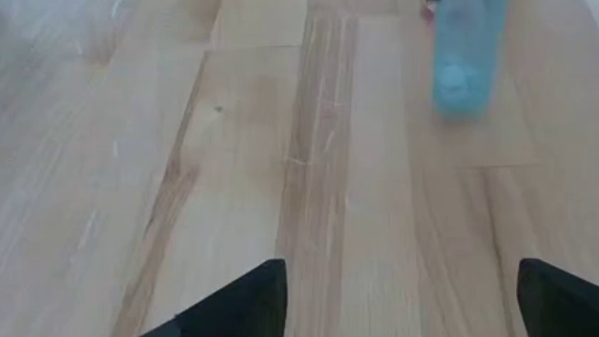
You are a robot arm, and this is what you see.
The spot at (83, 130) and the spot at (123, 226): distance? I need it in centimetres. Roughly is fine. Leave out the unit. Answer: 6
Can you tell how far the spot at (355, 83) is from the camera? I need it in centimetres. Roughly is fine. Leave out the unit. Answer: 20
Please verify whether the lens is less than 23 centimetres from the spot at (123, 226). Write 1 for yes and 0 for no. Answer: 1
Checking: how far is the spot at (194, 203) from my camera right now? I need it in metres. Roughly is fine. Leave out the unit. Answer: 0.17
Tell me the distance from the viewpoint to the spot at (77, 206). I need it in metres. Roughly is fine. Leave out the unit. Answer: 0.18
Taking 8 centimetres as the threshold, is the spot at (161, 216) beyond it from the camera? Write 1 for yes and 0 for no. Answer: 1
